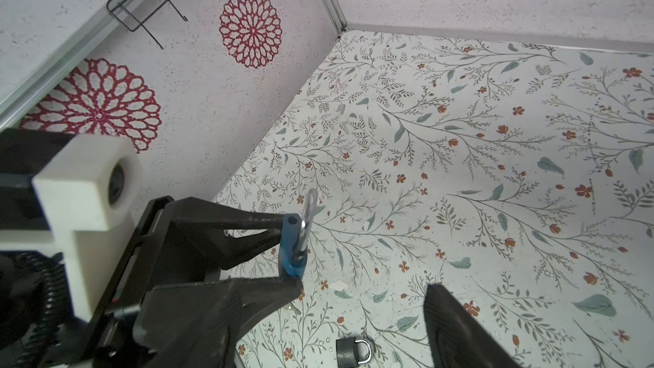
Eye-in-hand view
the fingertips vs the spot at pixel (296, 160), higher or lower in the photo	lower
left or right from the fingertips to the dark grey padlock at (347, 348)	right
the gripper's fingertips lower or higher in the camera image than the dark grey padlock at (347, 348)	higher
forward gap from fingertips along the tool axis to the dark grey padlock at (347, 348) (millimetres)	135
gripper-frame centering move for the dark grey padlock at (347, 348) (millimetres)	right by 21; down by 288
